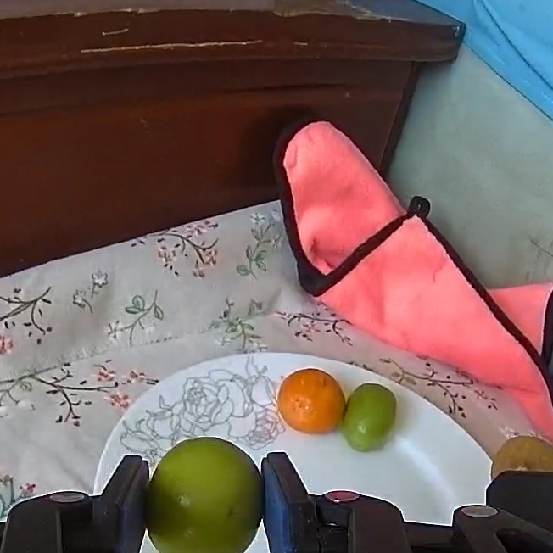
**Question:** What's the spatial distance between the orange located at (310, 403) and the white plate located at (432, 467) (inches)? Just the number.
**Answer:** 3.0

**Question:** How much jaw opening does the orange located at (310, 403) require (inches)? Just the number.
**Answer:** 1.3

